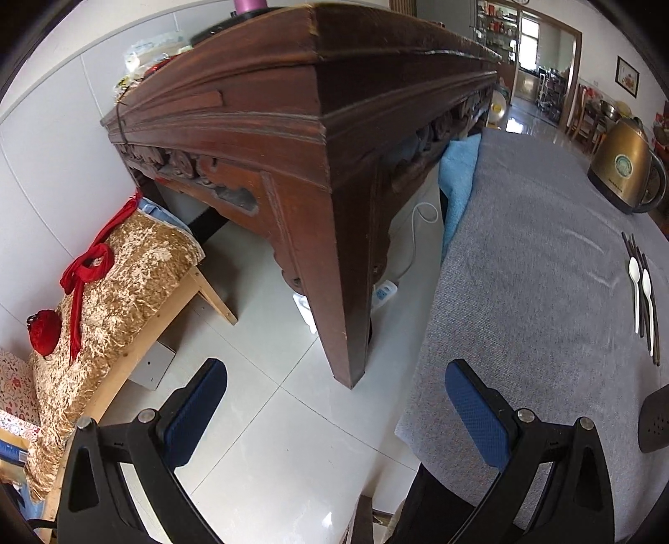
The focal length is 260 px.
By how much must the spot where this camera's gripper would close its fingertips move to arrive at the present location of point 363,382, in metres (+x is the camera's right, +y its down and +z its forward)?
(0.087, 0.248, 0.593)

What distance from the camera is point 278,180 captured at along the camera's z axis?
0.173 metres

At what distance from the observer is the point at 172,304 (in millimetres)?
611

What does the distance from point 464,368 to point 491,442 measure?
36 mm

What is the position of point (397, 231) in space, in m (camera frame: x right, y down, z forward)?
(0.269, -0.234, 1.043)

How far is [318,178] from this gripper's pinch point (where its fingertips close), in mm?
101

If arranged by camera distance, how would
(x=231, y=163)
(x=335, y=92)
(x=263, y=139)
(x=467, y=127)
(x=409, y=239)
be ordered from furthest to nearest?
(x=409, y=239)
(x=467, y=127)
(x=231, y=163)
(x=263, y=139)
(x=335, y=92)

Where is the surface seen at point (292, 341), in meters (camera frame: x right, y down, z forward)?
(-0.137, 0.177, 0.822)

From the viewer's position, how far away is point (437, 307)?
0.575 feet

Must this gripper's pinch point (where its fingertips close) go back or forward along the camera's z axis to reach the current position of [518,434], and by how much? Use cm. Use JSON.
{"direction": "back", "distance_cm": 7.7}

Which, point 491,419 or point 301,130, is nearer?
point 491,419

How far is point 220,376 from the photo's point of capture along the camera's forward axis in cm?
9.7

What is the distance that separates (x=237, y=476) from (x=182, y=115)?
0.856 m

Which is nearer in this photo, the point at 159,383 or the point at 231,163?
the point at 231,163

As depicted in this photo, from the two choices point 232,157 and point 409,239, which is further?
point 409,239

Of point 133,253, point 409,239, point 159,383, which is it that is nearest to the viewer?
point 133,253

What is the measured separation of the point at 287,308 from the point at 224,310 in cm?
22.2

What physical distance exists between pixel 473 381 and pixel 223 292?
1.011 meters

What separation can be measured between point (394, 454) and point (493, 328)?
625mm

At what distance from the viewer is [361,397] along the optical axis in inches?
27.50

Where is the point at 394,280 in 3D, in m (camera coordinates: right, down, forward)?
(0.219, -0.022, 0.906)

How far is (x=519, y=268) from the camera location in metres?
0.179

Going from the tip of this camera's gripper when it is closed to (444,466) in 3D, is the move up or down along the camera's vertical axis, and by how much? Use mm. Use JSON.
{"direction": "down", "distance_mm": 106}

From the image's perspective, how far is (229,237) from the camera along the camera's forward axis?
44.93 inches

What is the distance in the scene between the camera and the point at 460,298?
0.538ft

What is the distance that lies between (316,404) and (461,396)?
689 millimetres

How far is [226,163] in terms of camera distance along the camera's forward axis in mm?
201
